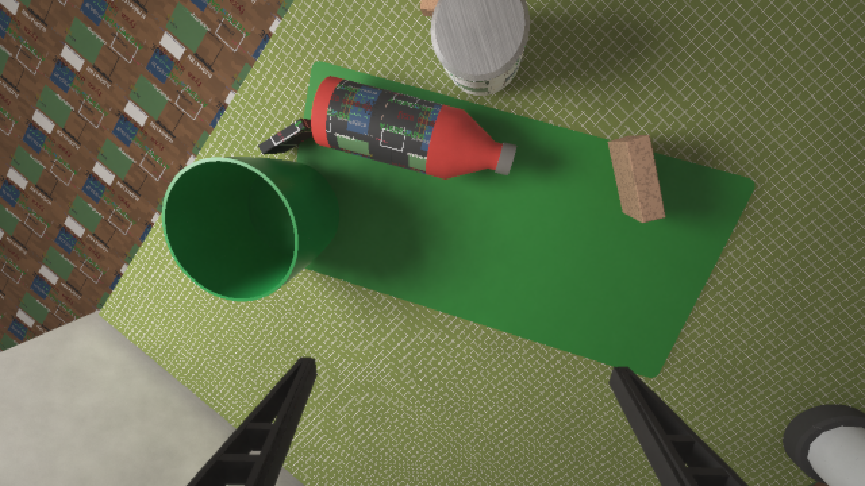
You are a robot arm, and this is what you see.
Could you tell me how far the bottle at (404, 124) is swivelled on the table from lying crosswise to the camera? 14°.
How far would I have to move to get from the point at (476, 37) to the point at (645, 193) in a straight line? 199 millimetres.
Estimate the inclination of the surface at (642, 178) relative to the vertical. 89°.
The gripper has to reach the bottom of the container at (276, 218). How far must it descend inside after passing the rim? 113 millimetres.
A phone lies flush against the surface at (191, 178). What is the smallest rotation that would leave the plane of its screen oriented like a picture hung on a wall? 2°.
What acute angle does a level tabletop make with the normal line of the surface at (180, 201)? 1°.
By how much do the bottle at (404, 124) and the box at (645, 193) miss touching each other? 92 millimetres.
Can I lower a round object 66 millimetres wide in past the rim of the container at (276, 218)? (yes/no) Yes.
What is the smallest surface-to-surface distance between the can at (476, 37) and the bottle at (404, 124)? 18 millimetres.
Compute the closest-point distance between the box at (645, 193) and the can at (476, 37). 115 millimetres.
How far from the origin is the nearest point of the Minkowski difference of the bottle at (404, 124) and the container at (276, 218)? 33 millimetres.
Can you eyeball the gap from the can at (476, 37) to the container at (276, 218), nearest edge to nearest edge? 170 millimetres.
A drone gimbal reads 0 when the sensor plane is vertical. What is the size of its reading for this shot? 73°.
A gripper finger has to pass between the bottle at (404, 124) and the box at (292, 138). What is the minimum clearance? 16 millimetres.
